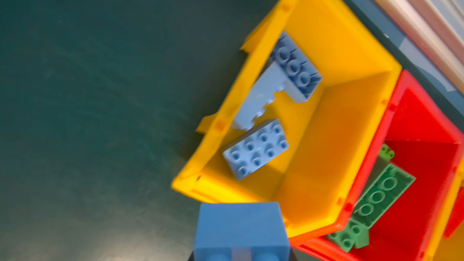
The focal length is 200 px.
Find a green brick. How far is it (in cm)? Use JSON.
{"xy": [393, 182], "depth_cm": 19.1}
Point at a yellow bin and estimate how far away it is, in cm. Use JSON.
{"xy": [330, 124], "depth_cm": 21.0}
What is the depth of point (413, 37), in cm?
21.3
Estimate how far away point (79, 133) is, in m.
0.174
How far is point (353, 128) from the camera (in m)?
0.185
